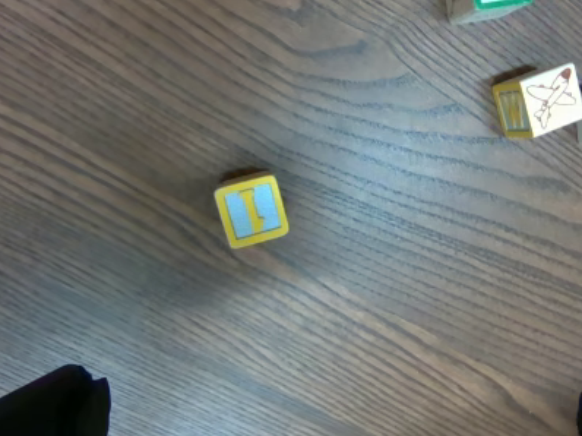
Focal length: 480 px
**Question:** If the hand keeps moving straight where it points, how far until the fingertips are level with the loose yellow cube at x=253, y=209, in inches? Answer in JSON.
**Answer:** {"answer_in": 5.3}

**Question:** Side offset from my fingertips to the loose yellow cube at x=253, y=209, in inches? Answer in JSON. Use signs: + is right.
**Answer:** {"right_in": -1.4}

